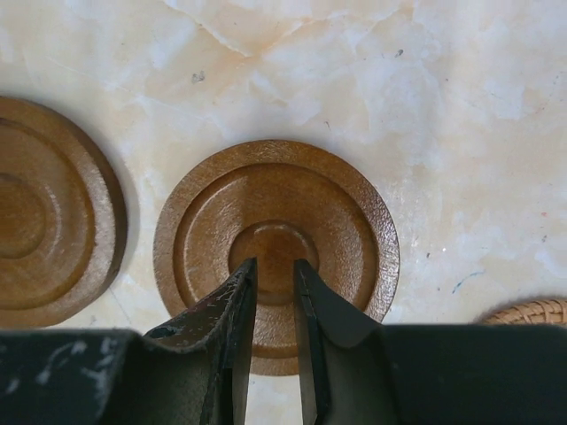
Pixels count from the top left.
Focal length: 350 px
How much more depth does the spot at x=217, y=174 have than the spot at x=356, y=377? Approx. 9.9 cm
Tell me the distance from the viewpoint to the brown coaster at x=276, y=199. Approx. 15.1 cm
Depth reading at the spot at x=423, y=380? Approx. 3.1 cm
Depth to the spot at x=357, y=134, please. Approx. 15.2 cm
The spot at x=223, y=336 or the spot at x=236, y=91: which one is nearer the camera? The spot at x=223, y=336
